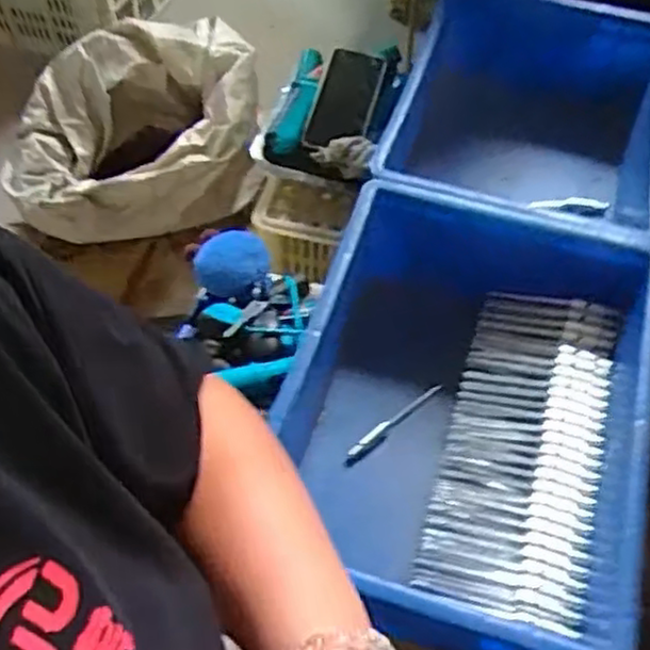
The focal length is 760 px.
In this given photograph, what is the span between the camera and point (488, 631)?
0.525m

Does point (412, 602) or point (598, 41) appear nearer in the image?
point (412, 602)

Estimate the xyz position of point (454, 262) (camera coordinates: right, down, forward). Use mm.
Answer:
(132, -63, 775)

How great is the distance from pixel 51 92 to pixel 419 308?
28.23 inches

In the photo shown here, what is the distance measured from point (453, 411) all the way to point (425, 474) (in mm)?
70

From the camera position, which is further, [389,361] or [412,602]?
[389,361]

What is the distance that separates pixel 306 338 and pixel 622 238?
31.7 cm

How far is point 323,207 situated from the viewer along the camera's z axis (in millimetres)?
933

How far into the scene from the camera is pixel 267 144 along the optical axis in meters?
0.932

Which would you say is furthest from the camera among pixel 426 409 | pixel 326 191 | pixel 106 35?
pixel 106 35

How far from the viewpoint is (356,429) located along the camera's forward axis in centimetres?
74.6

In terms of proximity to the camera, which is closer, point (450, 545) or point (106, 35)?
point (450, 545)

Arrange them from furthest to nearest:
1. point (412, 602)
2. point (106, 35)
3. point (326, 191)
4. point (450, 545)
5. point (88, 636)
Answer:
point (106, 35) → point (326, 191) → point (450, 545) → point (412, 602) → point (88, 636)

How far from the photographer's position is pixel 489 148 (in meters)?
0.995

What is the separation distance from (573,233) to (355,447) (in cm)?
29.6

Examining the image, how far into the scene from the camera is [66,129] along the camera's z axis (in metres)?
1.154

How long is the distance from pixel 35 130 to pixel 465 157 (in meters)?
0.654

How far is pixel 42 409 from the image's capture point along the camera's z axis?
0.251m

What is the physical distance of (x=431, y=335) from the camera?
2.555 ft

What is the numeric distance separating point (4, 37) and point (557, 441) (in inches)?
51.90

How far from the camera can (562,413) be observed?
2.285ft

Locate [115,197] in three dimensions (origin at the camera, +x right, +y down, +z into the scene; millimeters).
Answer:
(-287, -175, 1040)

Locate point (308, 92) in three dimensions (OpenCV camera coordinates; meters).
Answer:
(-0.020, -0.281, 0.915)
